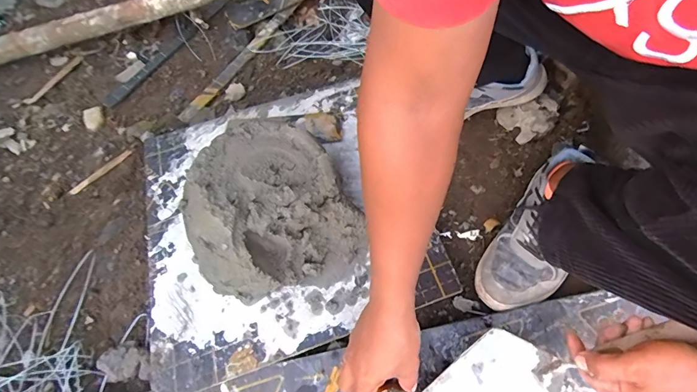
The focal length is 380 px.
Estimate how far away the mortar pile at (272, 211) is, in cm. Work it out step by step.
Endpoints: (180, 211), (360, 211)
True size ≈ 25.4 cm
Size in the image = 360 − 180 = 180 px
Depth = focal length × true size / size in the image = 380 × 25.4 / 180 = 53.6 cm
